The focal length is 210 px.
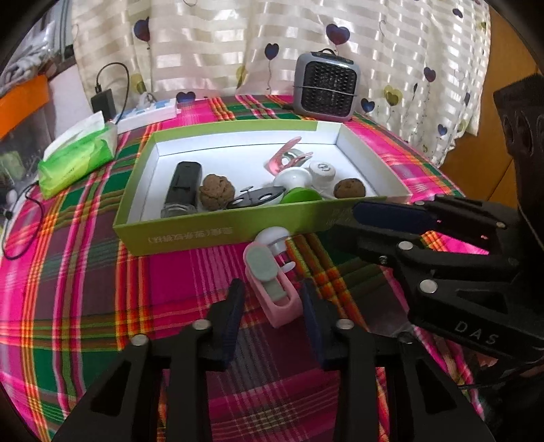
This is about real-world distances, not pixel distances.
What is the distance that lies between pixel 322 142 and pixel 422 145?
2.498ft

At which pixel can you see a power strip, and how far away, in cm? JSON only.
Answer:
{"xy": [146, 111], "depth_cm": 28.8}

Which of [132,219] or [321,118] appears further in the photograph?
[321,118]

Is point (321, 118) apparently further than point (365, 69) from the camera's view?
No

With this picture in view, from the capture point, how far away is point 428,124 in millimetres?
602

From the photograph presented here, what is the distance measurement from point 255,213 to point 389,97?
2.286 ft

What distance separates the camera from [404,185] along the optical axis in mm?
167

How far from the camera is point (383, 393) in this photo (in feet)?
0.283

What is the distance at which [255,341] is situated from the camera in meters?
0.109

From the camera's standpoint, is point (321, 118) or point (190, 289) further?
point (321, 118)

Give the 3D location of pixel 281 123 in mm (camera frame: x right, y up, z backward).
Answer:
(12, 129, -230)

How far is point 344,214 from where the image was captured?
0.507 feet

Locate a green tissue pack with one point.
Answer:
(76, 156)

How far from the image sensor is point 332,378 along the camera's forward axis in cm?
9.6

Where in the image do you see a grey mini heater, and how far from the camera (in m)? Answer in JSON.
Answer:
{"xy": [325, 86], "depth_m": 0.294}

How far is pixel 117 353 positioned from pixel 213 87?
0.513m

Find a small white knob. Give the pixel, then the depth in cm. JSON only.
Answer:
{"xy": [274, 236], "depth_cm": 13.3}

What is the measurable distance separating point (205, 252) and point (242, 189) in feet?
0.236

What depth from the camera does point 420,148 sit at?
0.701m

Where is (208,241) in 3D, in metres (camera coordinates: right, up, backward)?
(-0.044, -0.008, -0.141)

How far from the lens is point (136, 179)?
0.493ft

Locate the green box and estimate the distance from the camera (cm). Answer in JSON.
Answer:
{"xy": [189, 235], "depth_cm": 13.1}
